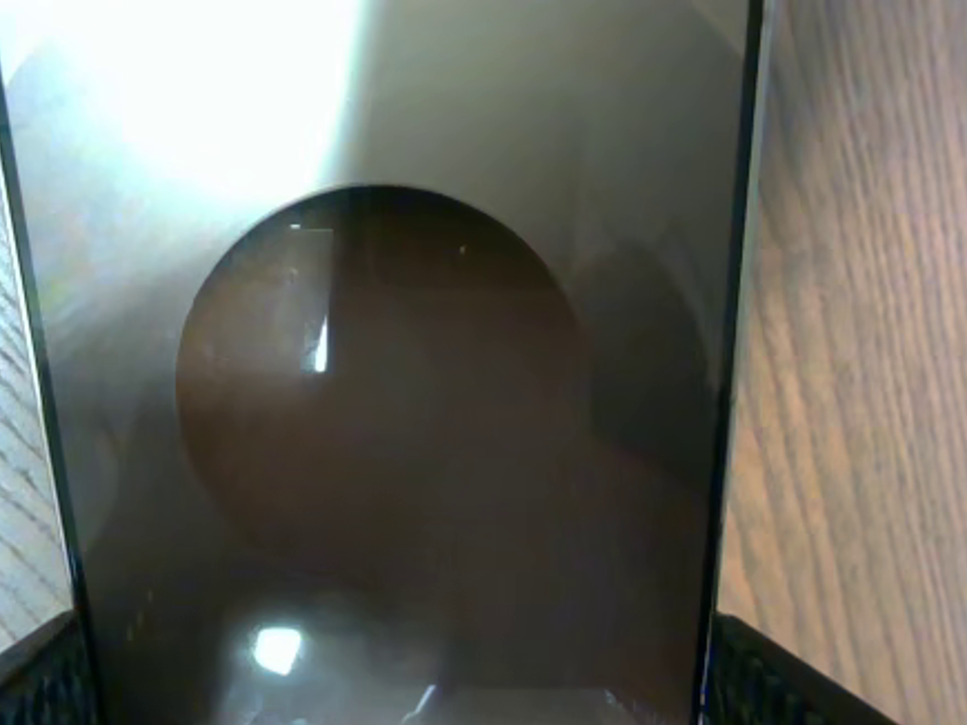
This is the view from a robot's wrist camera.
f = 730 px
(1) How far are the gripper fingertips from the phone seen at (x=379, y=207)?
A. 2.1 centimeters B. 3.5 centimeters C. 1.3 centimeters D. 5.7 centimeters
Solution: D.
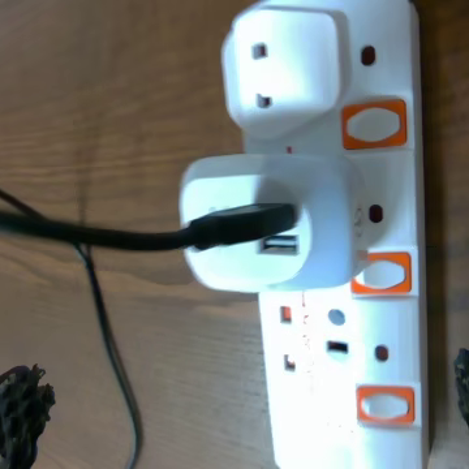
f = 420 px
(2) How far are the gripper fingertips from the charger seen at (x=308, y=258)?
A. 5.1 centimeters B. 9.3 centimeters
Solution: A.
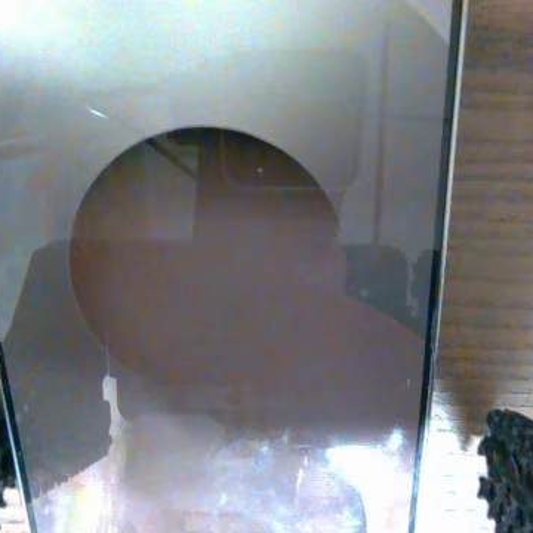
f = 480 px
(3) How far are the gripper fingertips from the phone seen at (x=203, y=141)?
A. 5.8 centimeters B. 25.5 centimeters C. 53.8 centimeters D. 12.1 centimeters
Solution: A.
